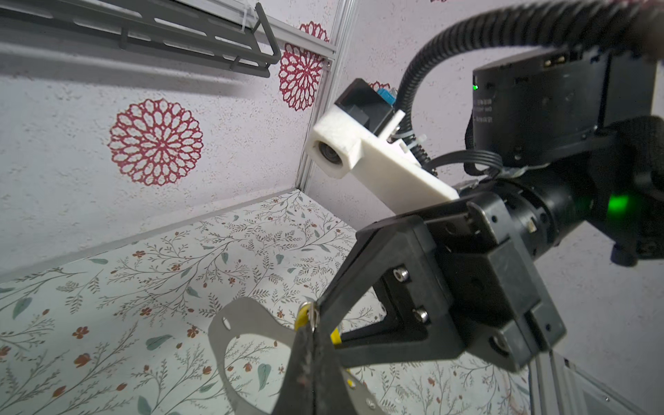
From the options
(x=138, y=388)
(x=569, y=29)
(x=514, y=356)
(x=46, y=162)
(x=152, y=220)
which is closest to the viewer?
(x=569, y=29)

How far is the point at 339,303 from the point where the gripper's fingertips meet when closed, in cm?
2.8

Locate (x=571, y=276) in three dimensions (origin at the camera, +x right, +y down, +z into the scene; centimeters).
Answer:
(55.4, 14.2, 49.5)

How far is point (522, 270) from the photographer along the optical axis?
9.6cm

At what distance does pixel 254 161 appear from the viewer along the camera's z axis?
0.68 meters

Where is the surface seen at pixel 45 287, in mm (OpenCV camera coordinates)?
(-410, 118, 357)

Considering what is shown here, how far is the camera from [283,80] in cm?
61.8

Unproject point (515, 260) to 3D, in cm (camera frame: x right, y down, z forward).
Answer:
(8.5, 2.2, 9.6)

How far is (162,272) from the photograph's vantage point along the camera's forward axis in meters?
0.43

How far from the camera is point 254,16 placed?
450 mm

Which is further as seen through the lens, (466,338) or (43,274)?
(43,274)

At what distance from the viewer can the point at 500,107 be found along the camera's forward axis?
0.13m

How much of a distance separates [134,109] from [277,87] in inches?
13.03

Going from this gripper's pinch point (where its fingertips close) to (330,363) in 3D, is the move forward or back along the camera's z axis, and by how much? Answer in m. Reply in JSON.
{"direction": "back", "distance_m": 0.023}

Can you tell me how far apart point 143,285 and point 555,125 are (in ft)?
1.73

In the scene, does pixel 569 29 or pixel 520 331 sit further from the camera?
pixel 520 331

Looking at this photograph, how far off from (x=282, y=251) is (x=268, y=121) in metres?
0.34

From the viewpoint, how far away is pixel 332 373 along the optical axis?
0.220ft

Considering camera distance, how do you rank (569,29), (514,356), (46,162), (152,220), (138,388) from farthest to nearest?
(152,220), (46,162), (138,388), (514,356), (569,29)

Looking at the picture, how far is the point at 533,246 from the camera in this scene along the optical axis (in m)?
0.13

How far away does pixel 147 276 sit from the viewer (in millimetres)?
415

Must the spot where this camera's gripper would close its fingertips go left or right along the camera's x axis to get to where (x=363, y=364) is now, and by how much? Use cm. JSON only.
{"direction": "right", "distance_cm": 2.7}

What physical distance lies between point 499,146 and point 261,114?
573 millimetres

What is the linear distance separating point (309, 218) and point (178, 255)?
1.155 feet

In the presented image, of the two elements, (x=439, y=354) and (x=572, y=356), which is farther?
(x=572, y=356)

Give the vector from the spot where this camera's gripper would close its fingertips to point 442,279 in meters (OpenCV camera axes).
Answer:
(0.067, -0.016, 0.023)

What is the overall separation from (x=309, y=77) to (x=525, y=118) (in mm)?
652
